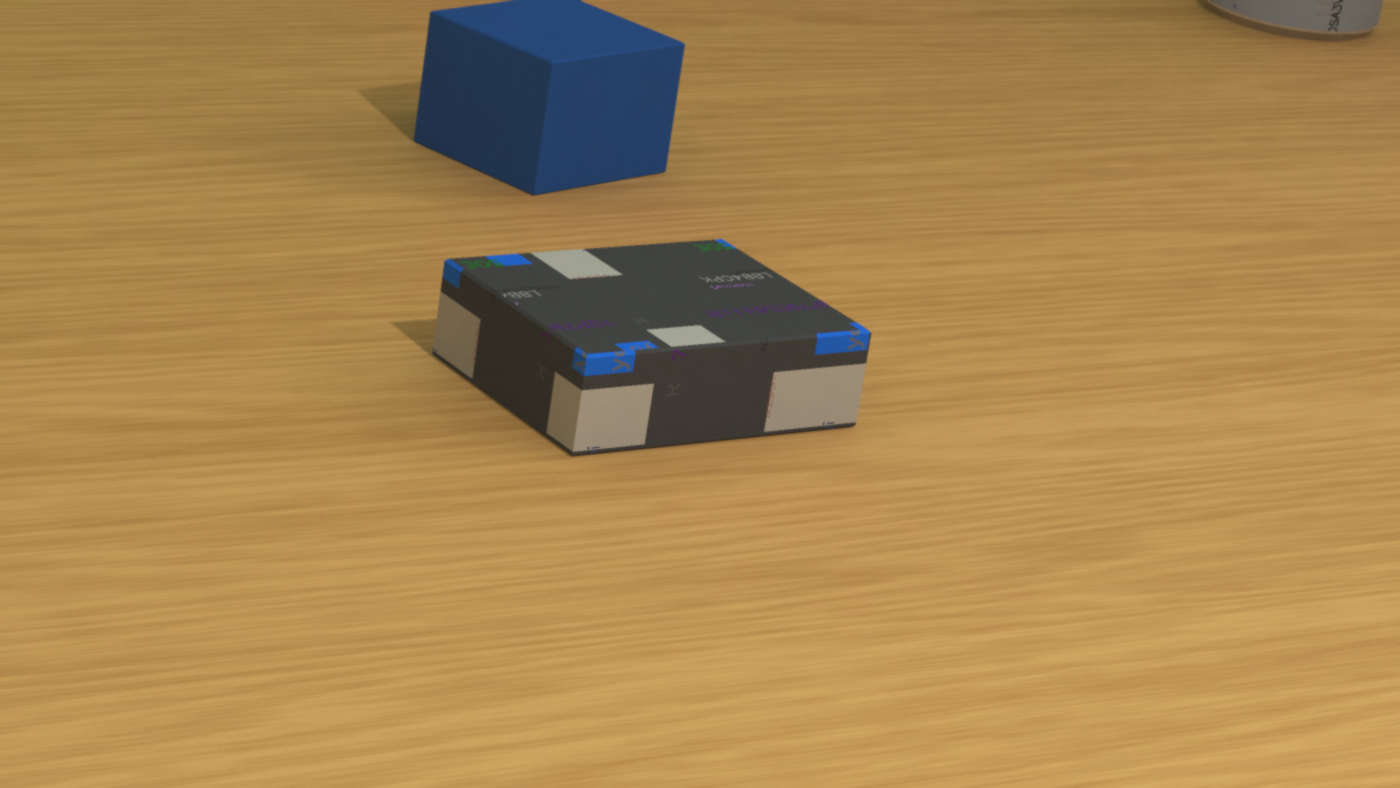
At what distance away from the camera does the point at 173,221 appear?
3.709 feet

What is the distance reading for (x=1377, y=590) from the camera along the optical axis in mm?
1008

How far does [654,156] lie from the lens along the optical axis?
123.0 centimetres

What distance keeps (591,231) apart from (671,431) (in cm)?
16.1

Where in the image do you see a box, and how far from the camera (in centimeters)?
(649,345), 101.5 centimeters

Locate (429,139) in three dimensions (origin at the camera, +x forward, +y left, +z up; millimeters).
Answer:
(1223, 80, 75)

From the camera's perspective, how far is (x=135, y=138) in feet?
3.914

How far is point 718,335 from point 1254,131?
39.5 cm

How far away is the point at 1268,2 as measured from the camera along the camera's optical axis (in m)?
1.491

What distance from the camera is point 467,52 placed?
1.206 meters

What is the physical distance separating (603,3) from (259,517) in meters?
0.487

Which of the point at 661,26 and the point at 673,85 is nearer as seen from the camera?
the point at 673,85

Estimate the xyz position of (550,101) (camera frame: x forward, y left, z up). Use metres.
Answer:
(1.188, 0.043, 0.084)

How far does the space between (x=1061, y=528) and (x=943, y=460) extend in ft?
0.146

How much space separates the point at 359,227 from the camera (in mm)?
1149

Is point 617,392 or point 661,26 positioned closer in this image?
point 617,392

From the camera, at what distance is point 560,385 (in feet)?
3.322

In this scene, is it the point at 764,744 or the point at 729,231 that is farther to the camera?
the point at 729,231
